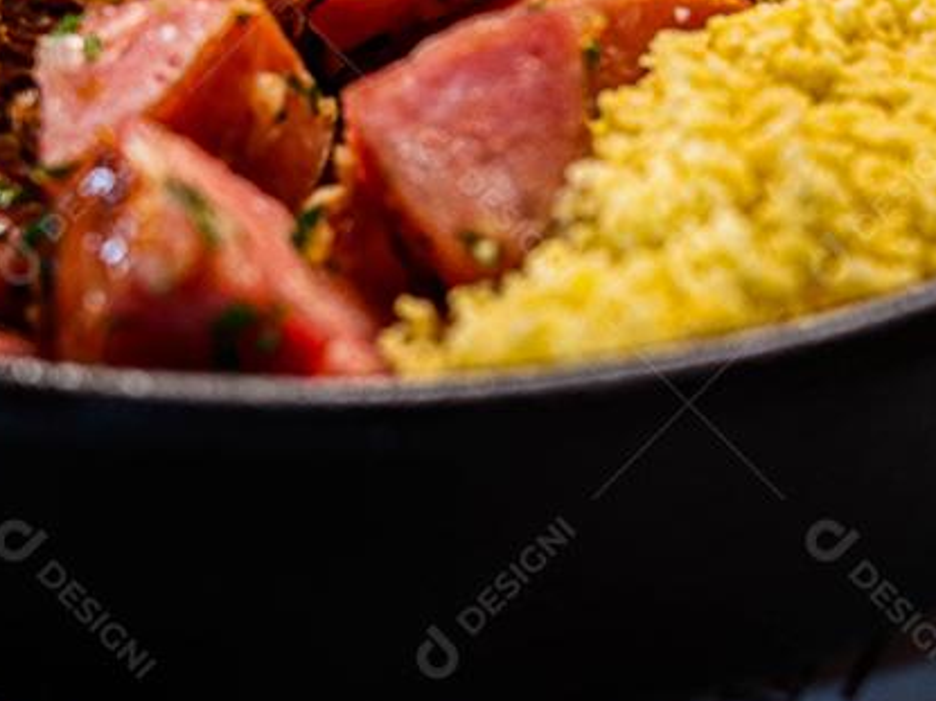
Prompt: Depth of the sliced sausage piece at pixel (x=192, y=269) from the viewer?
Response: 10.6in

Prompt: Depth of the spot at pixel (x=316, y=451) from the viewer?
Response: 9.9in

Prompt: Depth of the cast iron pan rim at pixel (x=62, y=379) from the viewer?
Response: 10.0in

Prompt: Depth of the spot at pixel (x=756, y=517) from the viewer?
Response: 10.5in

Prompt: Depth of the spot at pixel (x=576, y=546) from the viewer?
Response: 10.4in

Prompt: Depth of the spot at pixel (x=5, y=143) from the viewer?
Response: 12.1in

